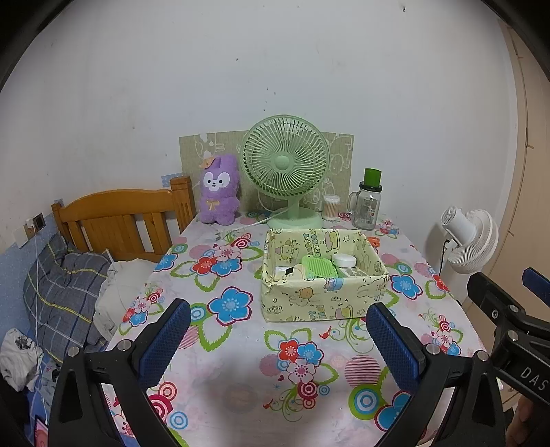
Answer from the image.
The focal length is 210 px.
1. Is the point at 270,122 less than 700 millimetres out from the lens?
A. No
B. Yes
B
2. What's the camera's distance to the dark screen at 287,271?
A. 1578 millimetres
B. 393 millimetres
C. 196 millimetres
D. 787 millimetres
B
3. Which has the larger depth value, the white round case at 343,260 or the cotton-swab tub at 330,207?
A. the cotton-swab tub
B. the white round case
A
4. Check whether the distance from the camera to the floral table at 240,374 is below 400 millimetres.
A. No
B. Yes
B
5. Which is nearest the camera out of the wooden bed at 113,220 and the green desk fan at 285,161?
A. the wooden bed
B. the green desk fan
B
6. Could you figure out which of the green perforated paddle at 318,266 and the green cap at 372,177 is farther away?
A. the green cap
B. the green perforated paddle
A
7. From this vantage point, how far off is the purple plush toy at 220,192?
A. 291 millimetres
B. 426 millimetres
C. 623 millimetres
C
